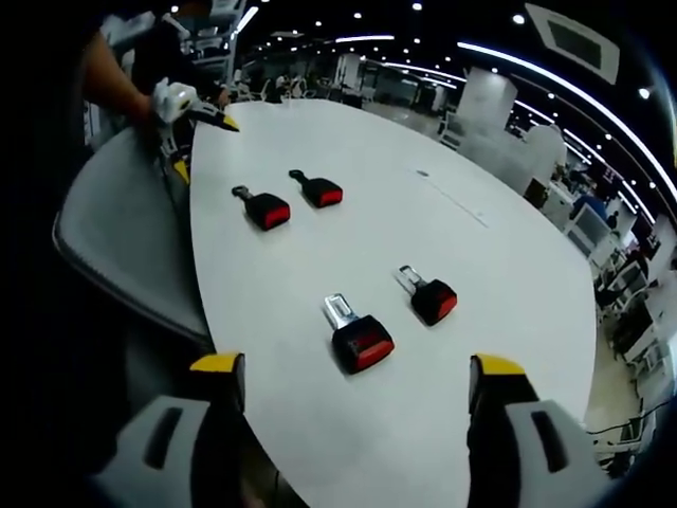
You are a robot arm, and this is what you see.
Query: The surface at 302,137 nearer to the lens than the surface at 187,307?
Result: No.
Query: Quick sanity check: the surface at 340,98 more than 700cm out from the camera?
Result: No.
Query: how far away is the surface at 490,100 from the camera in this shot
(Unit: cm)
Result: About 259.6cm.
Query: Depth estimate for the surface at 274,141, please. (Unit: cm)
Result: About 61.1cm.
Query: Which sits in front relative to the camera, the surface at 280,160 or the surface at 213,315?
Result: The surface at 213,315.
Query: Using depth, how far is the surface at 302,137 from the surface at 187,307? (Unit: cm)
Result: About 66.2cm.
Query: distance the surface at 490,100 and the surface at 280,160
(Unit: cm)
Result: About 434.4cm.
